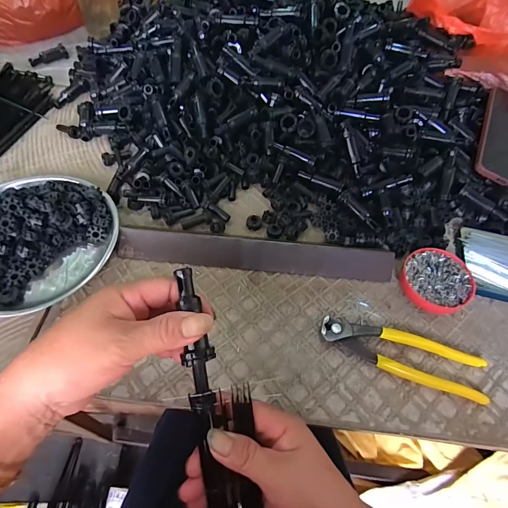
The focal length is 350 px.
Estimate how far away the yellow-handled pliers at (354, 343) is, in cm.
35.3
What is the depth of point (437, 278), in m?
0.387
